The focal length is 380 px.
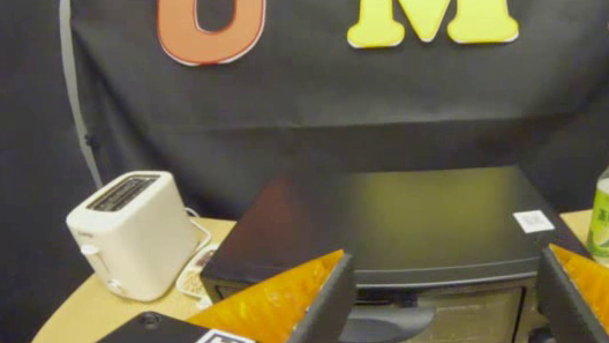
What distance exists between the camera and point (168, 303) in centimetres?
55.1

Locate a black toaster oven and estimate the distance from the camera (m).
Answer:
(393, 230), 0.337 m

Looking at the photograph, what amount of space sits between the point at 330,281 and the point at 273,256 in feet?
0.66

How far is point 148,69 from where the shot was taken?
82.7 centimetres

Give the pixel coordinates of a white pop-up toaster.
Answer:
(130,232)

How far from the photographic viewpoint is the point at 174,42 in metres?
0.80

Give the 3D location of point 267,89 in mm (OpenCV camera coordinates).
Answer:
(-85, -190, 780)

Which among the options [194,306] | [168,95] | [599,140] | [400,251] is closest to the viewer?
[400,251]

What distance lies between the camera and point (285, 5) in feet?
2.37

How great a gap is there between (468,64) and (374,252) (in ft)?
1.77

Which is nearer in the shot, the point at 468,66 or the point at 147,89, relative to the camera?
the point at 468,66

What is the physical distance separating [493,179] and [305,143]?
0.46m

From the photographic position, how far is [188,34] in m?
0.78

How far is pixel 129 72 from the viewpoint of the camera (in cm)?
83.7

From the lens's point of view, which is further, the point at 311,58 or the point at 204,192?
the point at 204,192

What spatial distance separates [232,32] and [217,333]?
2.560ft

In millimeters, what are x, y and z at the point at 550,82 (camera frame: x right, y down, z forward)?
(483, -200, 615)

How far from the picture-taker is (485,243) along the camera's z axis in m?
0.29

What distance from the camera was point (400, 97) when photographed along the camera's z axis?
71.7cm
